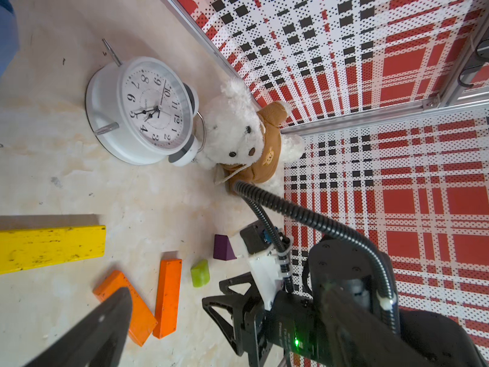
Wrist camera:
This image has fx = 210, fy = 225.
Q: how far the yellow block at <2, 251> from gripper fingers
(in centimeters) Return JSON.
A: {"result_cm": 17.5}
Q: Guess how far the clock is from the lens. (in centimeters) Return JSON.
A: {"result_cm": 22.5}
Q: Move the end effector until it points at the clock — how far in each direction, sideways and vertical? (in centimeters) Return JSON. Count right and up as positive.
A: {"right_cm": -9.2, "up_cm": 5.6}
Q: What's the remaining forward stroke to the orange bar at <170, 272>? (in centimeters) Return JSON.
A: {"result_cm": 13.8}
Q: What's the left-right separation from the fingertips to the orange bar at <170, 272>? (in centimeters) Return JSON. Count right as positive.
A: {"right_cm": -7.7}
